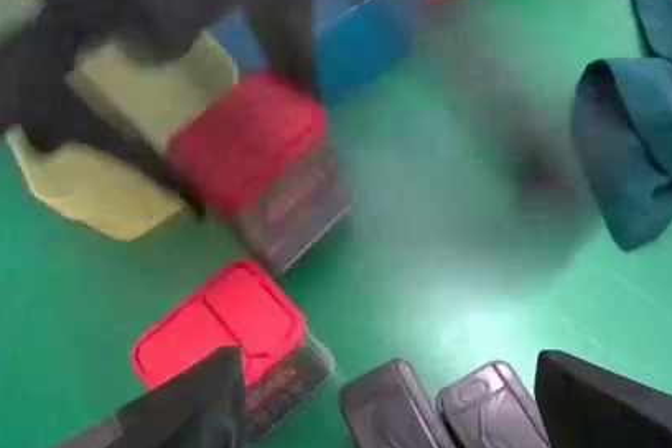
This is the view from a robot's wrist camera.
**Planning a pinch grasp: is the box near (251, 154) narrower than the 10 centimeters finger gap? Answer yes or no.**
Yes.

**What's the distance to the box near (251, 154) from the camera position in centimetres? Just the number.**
21.8

